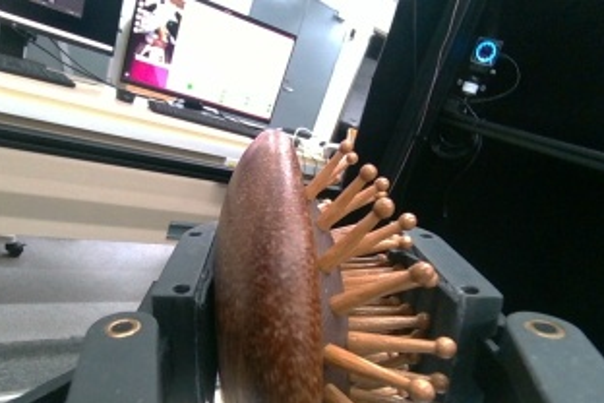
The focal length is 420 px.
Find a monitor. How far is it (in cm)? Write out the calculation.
Pixel: (208, 57)
Endpoints: (131, 32), (282, 80)
Span in pixels = √((282 - 131)² + (80 - 32)²) = 158 px
Actual span ≈ 59.4 cm
Depth = focal length · actual span / span in pixels = 420 · 59.4 / 158 = 157.9 cm
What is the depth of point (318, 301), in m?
0.072
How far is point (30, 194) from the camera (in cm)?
118.8
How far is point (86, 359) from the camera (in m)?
0.065
